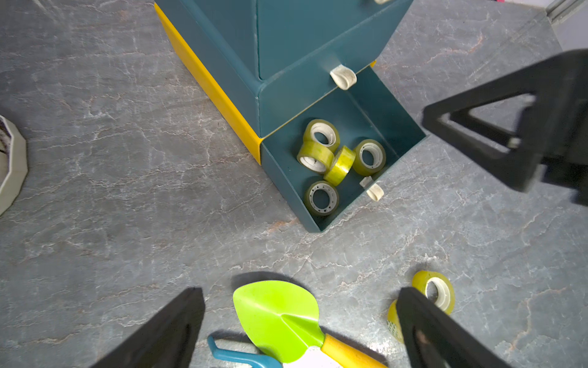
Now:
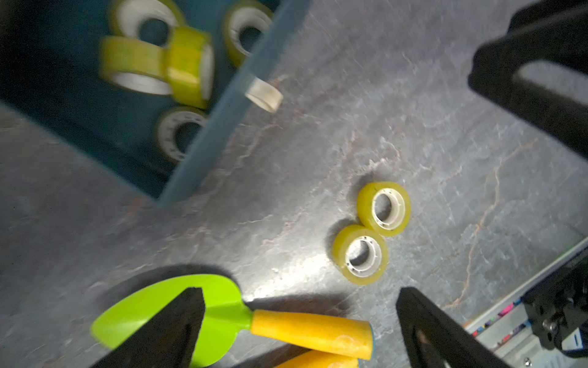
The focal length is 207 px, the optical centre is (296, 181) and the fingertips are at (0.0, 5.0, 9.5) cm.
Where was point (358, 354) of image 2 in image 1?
out of view
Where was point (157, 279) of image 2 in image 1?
[273, 279]
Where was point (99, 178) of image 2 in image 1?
[262, 203]
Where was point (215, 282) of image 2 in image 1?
[307, 298]
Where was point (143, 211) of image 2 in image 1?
[278, 231]
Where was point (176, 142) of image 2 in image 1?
[312, 198]
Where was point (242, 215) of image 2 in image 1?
[333, 257]
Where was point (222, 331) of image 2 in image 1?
[300, 340]
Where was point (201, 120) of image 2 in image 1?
[330, 191]
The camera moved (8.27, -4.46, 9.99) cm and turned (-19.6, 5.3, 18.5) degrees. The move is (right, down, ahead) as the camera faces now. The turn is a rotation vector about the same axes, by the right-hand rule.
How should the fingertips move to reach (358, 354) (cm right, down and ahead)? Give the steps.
In image 1: out of view, so can't triangulate
Depth ≈ 16.5 cm
Right of the camera ≈ 5.0 cm
Down from the camera ≈ 13.0 cm
From the fingertips = (right, down, depth) − fingertips = (5.0, 13.0, 16.5) − (0.0, 5.0, 9.5) = (5.0, 8.0, 7.0) cm
Between the fingers? no
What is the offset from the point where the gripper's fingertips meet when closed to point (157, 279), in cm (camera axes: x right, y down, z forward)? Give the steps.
In image 1: (273, 279)
Lens distortion: small
Corrected for the turn = (273, 279) rotated by (19.6, -5.3, -18.5) degrees = (276, 208)
Shift in x = 276 − 157 = 119 px
Pixels from centre = 276 − 296 = -20 px
Depth = (focal length × move right − pixels from centre × move ahead) / shift = (207 × 8.27 − (-20) × 9.99) / 119 = (1711.89 − (-199.8)) / 119 = 1911.69 / 119 = 16.1 cm
Right of the camera ≈ -10.9 cm
Down from the camera ≈ 7.2 cm
From the fingertips = (right, down, depth) − fingertips = (-10.9, 7.2, 16.1) − (0.0, 5.0, 9.5) = (-10.9, 2.2, 6.6) cm
Between the fingers? no
